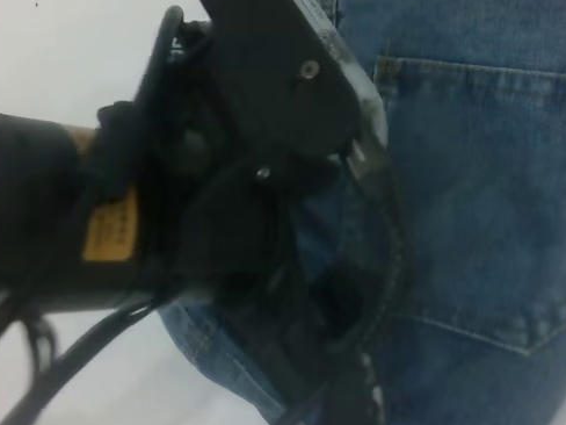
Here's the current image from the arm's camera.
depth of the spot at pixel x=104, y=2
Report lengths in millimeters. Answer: That's 550 mm.
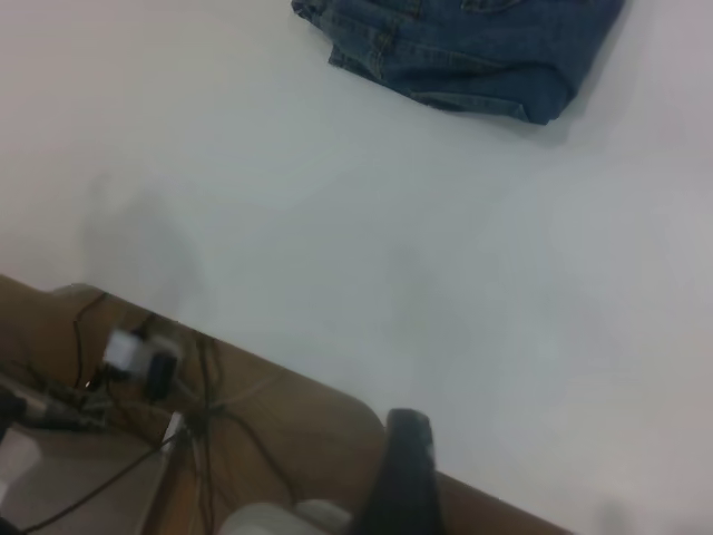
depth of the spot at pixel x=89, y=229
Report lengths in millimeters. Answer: That's 714 mm.
